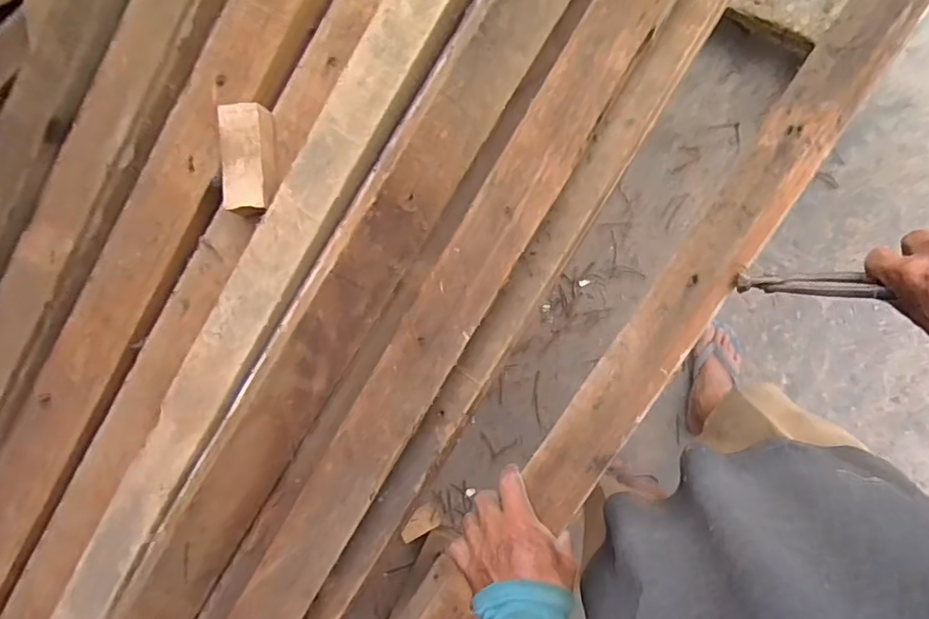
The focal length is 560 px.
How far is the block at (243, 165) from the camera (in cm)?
49.0
